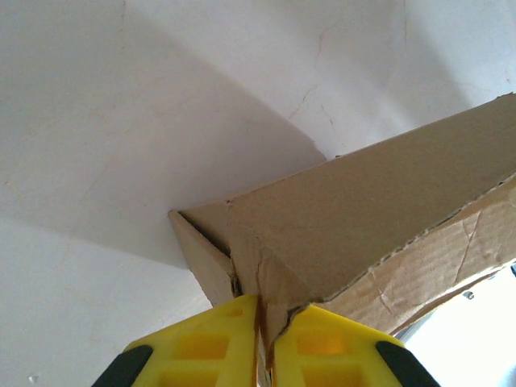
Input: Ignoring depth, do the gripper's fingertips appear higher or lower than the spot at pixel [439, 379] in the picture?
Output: higher
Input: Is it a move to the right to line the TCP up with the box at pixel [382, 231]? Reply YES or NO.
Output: YES
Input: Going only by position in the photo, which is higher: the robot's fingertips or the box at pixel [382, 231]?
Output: the box at pixel [382, 231]
